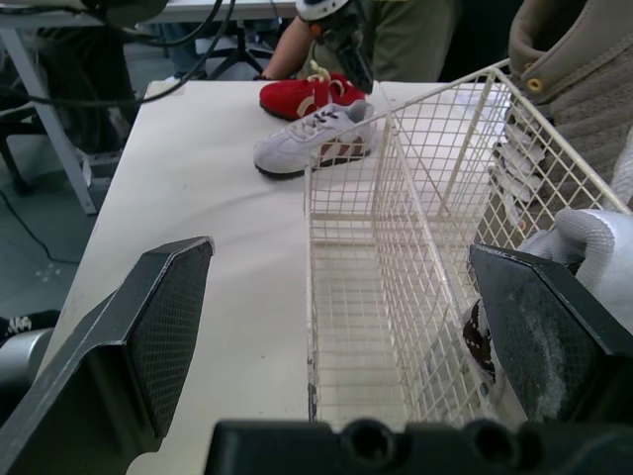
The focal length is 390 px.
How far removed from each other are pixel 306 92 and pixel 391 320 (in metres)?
0.333

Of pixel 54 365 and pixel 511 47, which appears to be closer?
pixel 54 365

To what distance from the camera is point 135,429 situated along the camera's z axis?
0.212ft

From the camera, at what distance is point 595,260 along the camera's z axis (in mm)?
109

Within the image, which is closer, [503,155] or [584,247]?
[584,247]

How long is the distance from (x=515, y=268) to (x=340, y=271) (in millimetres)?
258

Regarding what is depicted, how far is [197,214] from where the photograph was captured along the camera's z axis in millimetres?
396

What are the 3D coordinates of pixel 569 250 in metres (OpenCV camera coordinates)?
(0.086, 0.005, 0.129)

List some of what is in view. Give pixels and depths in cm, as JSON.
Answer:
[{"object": "person", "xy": [396, 35], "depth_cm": 79.5}]

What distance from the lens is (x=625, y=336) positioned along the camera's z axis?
0.060 meters

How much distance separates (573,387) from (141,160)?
0.489m

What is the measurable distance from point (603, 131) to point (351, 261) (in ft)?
0.669

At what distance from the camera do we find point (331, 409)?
253mm

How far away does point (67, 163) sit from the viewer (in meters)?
1.368

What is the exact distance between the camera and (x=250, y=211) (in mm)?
399

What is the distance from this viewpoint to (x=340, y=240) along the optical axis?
1.194ft

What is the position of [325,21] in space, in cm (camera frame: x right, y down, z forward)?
(0.9, -22.0, 39.2)

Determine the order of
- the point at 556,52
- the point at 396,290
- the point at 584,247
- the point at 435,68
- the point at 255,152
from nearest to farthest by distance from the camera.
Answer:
the point at 584,247 → the point at 556,52 → the point at 396,290 → the point at 255,152 → the point at 435,68
